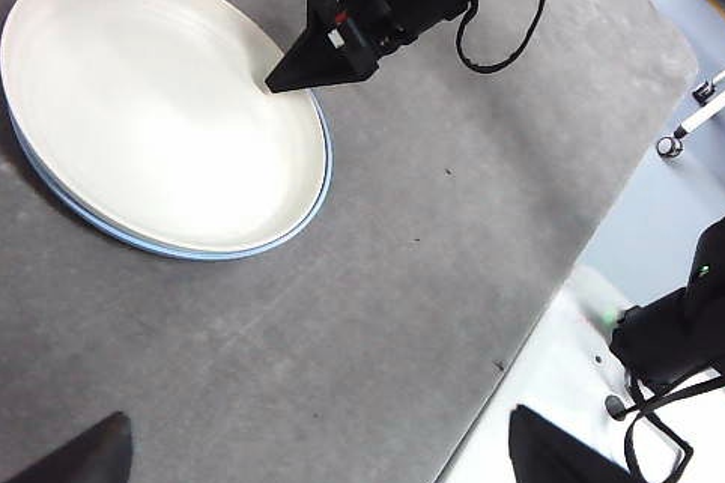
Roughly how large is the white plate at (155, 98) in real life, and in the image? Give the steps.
Physical span ≈ 21.2 cm
Edge pixels: (15, 1), (305, 226)
Apparent span = √((305 − 15)² + (226 − 1)²) = 367 px
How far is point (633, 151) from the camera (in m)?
0.690
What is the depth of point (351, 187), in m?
0.493
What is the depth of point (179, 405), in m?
0.362
